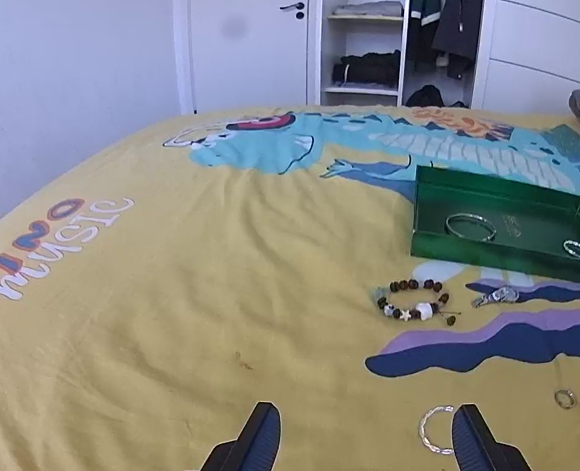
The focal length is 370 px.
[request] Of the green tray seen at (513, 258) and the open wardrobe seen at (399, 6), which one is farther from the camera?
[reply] the open wardrobe
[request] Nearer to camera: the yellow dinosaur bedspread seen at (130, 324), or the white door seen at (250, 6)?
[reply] the yellow dinosaur bedspread
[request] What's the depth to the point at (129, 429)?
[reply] 24.3 cm
